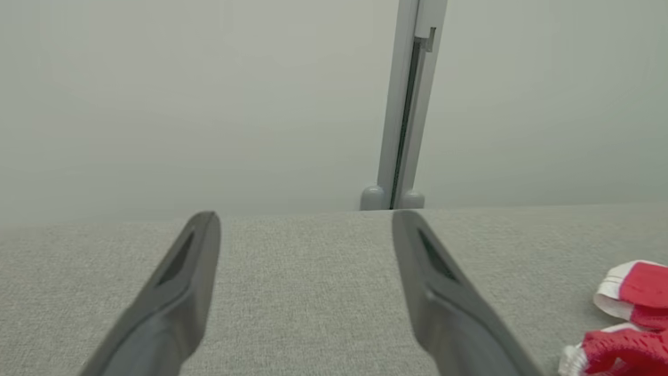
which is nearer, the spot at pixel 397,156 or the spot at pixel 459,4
spot at pixel 459,4

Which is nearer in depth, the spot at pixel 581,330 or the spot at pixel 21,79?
spot at pixel 581,330

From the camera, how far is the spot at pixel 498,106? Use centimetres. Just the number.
71.3

